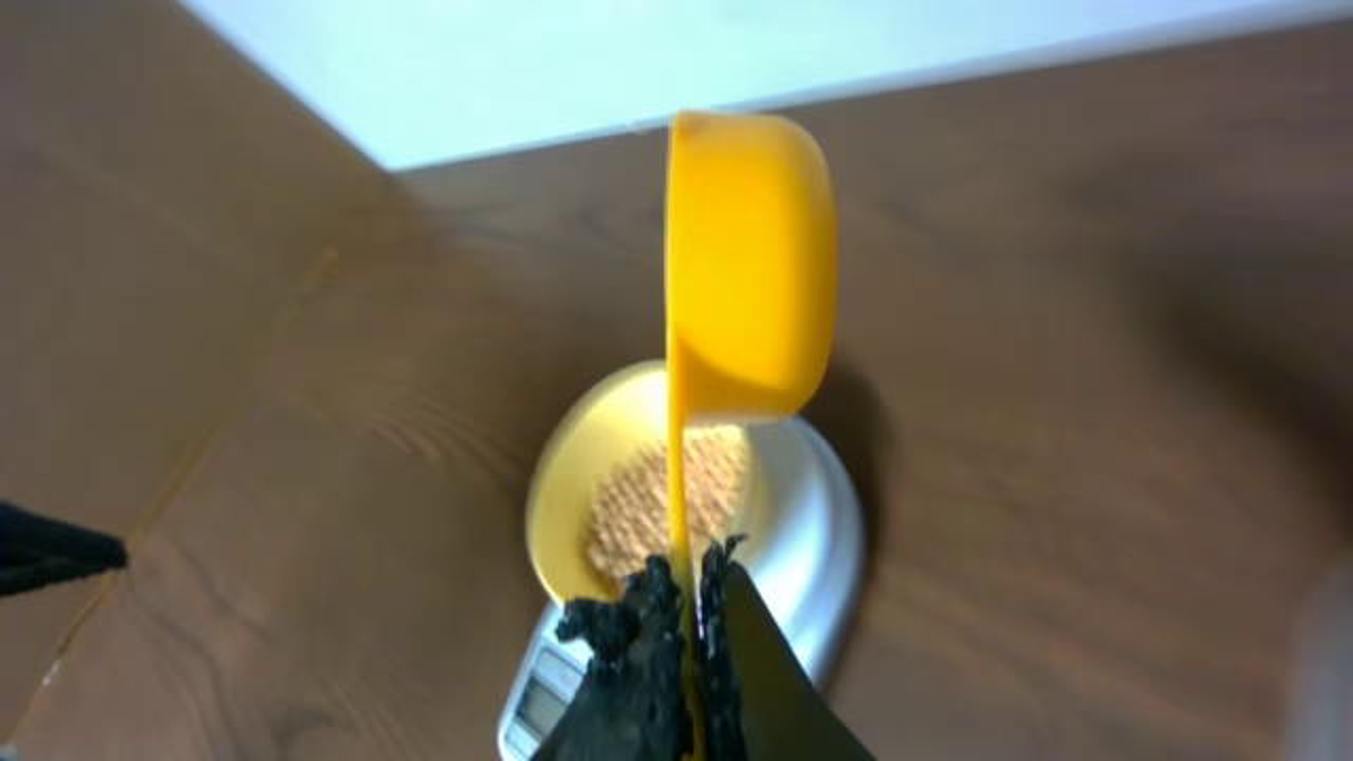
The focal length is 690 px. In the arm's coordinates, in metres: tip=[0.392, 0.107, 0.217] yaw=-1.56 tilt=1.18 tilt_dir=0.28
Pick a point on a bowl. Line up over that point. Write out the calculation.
Bowl: pixel (614, 421)
Where the gripper would land: (668, 628)
Gap right in the picture ≈ -0.128 m
Gap up in the picture ≈ 0.168 m
Picture right, in the arm's axes = (cos(yaw), sin(yaw)) = (cos(-1.56), sin(-1.56)) = (0.011, -1.000)
Picture up, in the arm's axes = (-sin(yaw), cos(yaw)) = (1.000, 0.011)
Move = gap right × picture right + gap up × picture up = -0.128 × (0.011, -1.000) + 0.168 × (1.000, 0.011) = (0.167, 0.130) m
Target = tip + move = (0.392, 0.107) + (0.167, 0.130) = (0.559, 0.237) m
Distance to move = √(0.167² + 0.130²) = 0.212 m
Lined up before the move (within 0.02 m)? 0.212 ≥ 0.02, so no
